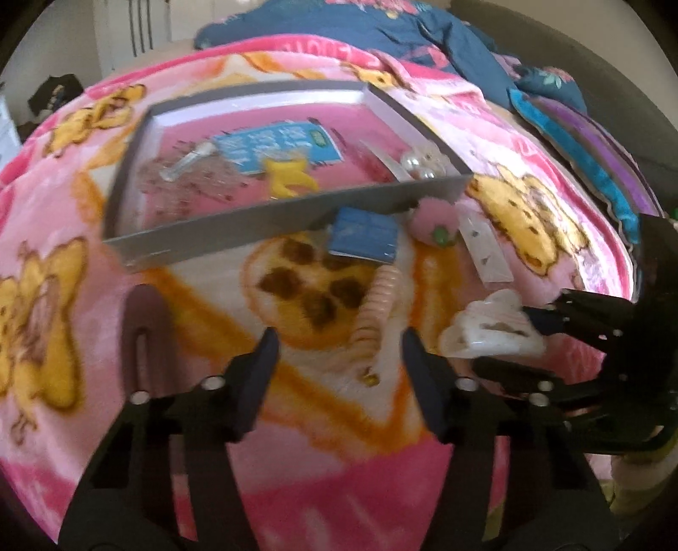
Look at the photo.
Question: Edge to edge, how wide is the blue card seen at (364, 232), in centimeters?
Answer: 4.4 centimeters

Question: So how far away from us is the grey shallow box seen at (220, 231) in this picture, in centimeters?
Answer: 15.2 centimeters

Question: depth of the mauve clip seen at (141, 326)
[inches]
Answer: 4.4 inches

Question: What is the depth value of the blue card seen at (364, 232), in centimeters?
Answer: 16.5 centimeters

